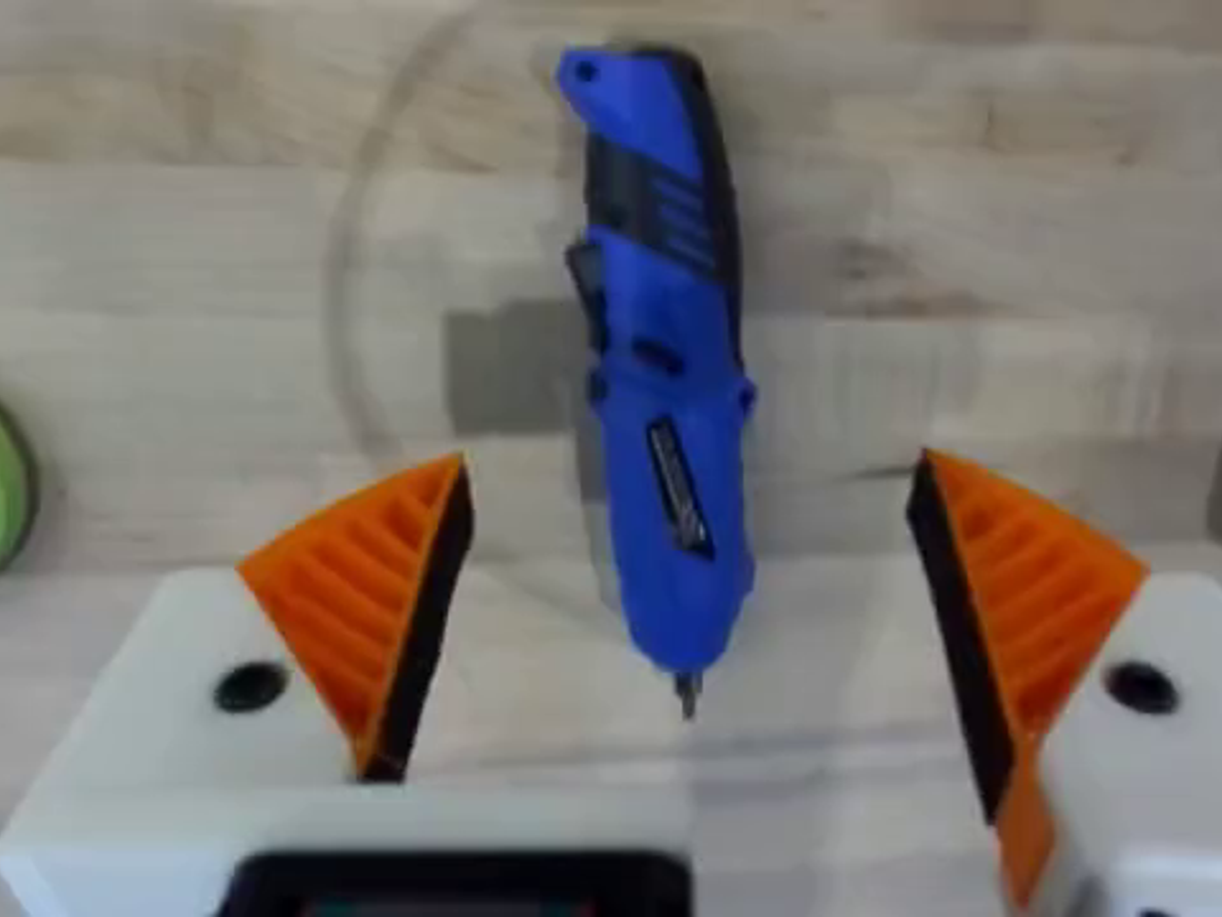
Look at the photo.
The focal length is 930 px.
> Estimate the screwdriver located at <663, 383>'s real width, not how big it looks in the image. (Unit: meters)
Probably around 0.049 m.
> Can you tell how far the screwdriver located at <663, 383> is from the camera? (Unit: meters)
Its depth is about 0.286 m.
> How long would the screwdriver located at <663, 383> be if I held it up to a ruler? (Unit: meters)
I'd put the screwdriver located at <663, 383> at 0.215 m.
